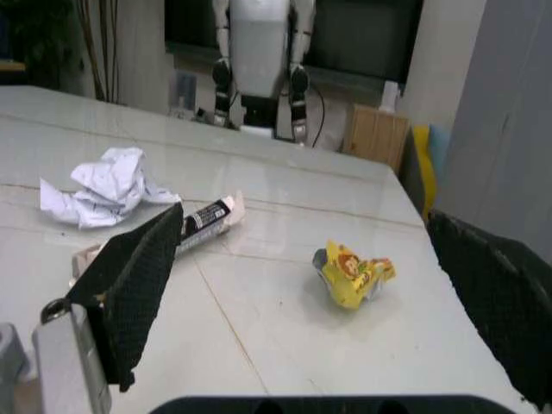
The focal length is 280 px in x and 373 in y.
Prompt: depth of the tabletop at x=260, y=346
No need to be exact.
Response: 23 cm

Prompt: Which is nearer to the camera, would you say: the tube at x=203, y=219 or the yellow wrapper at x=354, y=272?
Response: the yellow wrapper

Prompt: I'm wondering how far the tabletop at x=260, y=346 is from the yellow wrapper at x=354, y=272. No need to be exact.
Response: 11 cm

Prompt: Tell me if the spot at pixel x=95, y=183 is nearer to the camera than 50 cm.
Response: yes

